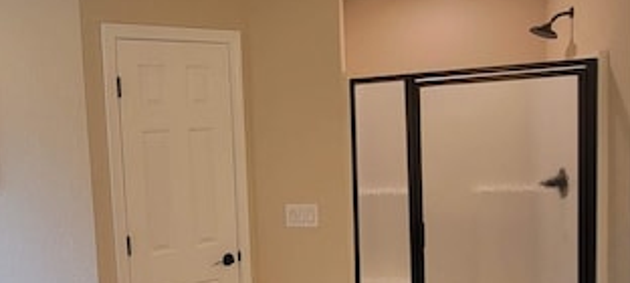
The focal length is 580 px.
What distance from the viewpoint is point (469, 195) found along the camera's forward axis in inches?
118

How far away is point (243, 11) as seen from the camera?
2.87 m

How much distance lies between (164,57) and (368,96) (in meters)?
1.02

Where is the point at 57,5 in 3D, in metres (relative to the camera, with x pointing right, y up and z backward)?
(-1.10, 0.58, -2.38)

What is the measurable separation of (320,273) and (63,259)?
1230mm

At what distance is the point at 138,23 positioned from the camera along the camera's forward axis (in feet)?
8.33

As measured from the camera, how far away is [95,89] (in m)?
2.43

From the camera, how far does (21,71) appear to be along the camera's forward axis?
241 cm

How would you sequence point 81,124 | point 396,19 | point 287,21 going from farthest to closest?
point 396,19 → point 287,21 → point 81,124

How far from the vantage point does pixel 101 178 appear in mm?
2438

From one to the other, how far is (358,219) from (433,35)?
139 centimetres

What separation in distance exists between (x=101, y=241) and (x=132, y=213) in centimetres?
19

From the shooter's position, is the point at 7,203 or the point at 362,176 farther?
the point at 362,176

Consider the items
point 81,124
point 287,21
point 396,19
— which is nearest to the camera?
point 81,124

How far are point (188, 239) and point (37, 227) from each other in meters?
0.70

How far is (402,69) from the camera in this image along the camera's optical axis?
3831 mm

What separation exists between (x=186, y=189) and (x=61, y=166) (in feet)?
1.93

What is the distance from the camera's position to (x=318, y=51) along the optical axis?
2840 mm

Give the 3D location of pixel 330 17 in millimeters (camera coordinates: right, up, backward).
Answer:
(51, 577, -2828)

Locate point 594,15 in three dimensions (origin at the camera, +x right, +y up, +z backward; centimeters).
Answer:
(122, 55, -290)

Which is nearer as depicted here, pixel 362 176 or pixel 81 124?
pixel 81 124

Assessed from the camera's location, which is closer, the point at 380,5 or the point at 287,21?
the point at 287,21

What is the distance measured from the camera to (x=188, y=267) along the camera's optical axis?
2.71 metres
